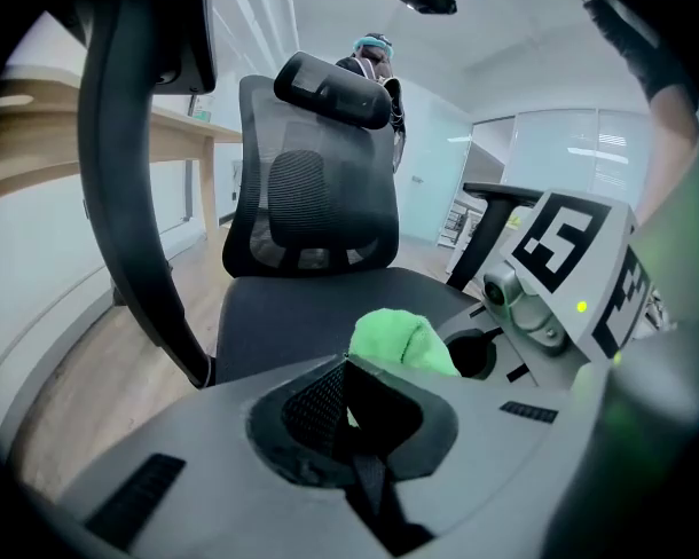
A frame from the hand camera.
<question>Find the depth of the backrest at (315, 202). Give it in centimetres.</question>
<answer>about 37.9 cm</answer>
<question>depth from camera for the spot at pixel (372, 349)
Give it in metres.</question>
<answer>about 0.099 m</answer>
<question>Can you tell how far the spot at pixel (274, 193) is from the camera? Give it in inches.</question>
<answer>about 12.7 in</answer>
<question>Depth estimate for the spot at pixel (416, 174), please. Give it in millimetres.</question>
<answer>about 2313 mm</answer>
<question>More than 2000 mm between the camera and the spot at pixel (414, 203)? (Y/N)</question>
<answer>Y</answer>
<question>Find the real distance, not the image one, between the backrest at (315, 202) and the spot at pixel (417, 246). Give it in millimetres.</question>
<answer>about 2673 mm</answer>
